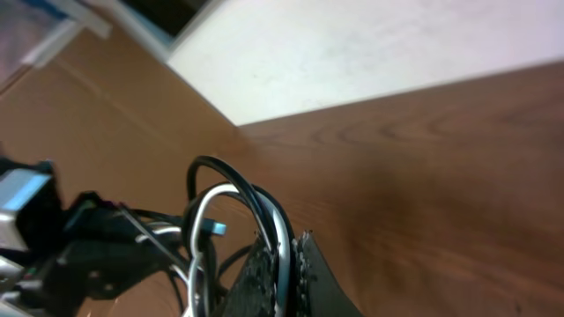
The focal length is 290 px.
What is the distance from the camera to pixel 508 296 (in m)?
0.29

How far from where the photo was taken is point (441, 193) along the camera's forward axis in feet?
1.33

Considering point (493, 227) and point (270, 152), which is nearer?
point (493, 227)

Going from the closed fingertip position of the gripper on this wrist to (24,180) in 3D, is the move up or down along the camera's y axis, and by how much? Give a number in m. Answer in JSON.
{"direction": "up", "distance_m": 0.019}

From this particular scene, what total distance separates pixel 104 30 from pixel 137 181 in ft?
1.64

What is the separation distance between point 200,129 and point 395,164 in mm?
785

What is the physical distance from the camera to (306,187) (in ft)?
2.03

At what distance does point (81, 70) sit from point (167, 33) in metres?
0.29

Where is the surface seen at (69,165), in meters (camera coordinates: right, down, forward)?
(-0.628, 0.024, 0.847)

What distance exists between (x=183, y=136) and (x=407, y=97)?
77.4 cm

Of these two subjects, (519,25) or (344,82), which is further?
(344,82)

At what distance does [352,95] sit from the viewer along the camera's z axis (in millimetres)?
683

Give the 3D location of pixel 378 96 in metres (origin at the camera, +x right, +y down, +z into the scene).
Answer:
(0.223, -0.136, 0.643)

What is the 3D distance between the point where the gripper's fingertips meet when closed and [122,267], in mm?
195

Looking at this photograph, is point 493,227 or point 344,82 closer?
point 493,227

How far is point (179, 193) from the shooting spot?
1.04 m

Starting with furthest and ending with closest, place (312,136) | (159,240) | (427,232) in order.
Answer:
(312,136)
(427,232)
(159,240)

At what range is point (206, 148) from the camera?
3.622 feet

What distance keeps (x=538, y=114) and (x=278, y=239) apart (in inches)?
18.15

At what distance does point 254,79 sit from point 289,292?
0.81 meters

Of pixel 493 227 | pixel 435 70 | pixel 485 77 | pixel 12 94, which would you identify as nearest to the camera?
pixel 493 227

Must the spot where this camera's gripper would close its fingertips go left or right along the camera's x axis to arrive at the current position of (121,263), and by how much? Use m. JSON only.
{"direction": "left", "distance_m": 0.127}

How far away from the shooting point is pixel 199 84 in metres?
1.03

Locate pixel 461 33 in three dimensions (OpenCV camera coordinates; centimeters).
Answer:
(28.6, -19.5, 44.5)

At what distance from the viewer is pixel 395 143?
0.52 meters

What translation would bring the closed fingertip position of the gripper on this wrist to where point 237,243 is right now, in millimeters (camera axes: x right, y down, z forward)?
(-97, 165, 566)

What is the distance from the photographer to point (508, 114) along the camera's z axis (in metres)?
0.41
